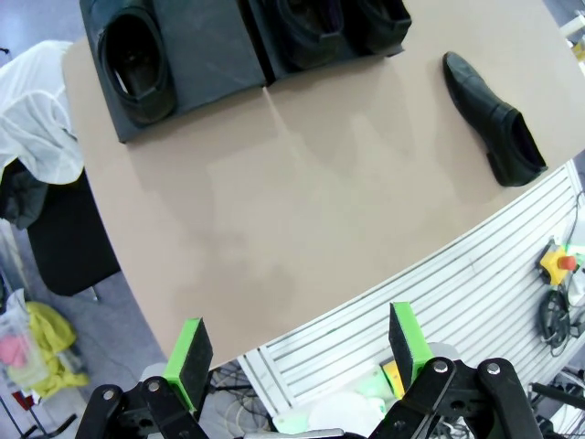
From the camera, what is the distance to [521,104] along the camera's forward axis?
555mm

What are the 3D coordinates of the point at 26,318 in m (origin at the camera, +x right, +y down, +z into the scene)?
(-1.160, 0.405, 1.054)

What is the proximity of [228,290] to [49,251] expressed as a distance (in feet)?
2.671

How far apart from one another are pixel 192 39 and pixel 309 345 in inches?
22.05

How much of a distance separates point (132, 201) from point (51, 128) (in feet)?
1.872

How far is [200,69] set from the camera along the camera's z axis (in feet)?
1.297

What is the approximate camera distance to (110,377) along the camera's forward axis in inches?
50.66

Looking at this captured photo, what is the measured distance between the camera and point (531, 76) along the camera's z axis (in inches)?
22.30

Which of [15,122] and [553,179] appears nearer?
[15,122]

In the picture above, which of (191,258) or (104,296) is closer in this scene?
(191,258)

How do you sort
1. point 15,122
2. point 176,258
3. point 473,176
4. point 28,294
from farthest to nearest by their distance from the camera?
point 28,294 → point 15,122 → point 473,176 → point 176,258

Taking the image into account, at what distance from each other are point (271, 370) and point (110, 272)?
0.634 m

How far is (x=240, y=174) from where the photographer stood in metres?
0.471

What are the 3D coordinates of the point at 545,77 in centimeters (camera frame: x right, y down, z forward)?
(60.5, -35.6, 57.5)

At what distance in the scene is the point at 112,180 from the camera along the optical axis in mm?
443

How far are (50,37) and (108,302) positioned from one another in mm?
1490

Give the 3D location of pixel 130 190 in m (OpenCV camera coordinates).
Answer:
(-0.242, -0.051, 0.447)

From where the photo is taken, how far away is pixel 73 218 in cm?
89.4

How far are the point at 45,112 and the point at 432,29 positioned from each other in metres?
0.940

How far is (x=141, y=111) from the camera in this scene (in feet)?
1.084

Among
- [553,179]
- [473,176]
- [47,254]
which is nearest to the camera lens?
[473,176]

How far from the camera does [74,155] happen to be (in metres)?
0.859

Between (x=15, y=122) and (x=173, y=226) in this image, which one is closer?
(x=173, y=226)
